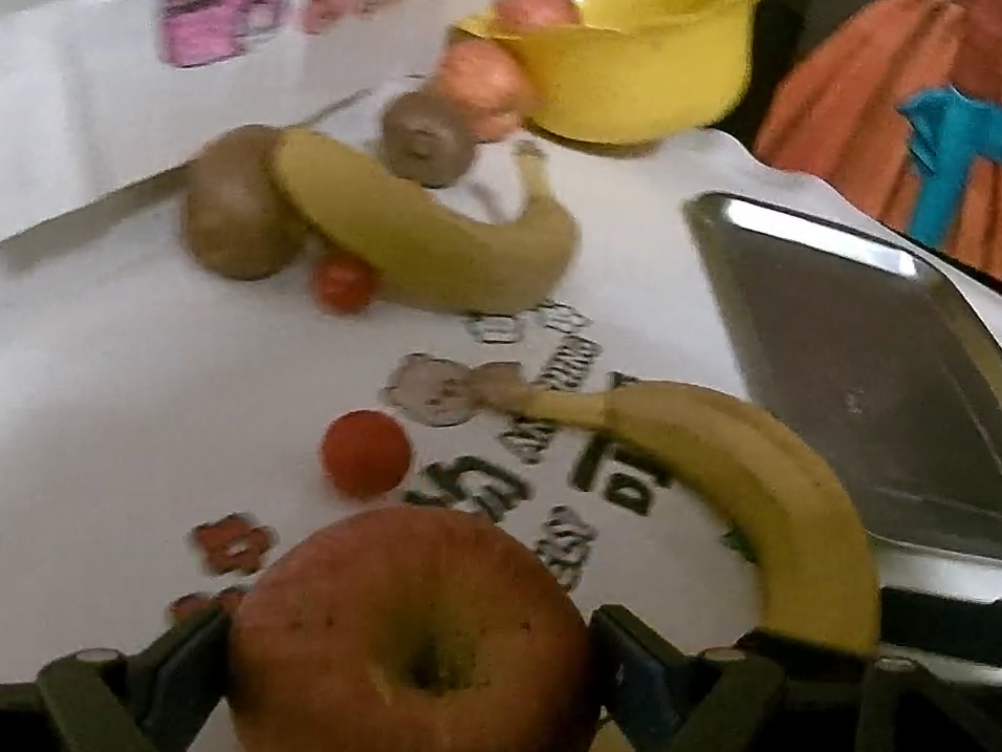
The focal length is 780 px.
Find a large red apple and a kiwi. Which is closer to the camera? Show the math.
Large red apple: pixel (412, 657), depth ≈ 12.2 cm
Kiwi: pixel (243, 231), depth ≈ 27.8 cm
Depths: 12.2 < 27.8
Answer: large red apple
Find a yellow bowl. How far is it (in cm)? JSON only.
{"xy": [656, 60], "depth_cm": 41.4}
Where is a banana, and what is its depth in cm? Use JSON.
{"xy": [435, 259], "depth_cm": 28.4}
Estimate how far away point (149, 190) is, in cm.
28.5
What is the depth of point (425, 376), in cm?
27.9
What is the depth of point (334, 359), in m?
0.275
